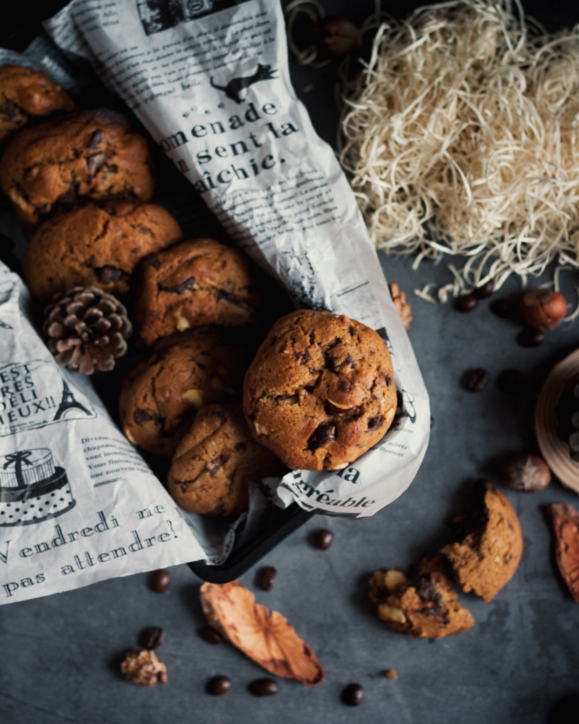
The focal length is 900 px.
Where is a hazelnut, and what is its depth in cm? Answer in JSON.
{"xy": [526, 472], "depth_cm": 45.1}
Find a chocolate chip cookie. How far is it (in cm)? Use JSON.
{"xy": [96, 247], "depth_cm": 38.8}
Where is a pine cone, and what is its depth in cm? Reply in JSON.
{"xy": [86, 329], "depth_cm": 38.5}
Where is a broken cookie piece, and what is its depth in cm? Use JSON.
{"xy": [487, 545], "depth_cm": 44.1}
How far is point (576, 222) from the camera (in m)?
0.46
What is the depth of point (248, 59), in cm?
39.4
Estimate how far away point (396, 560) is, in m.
0.46
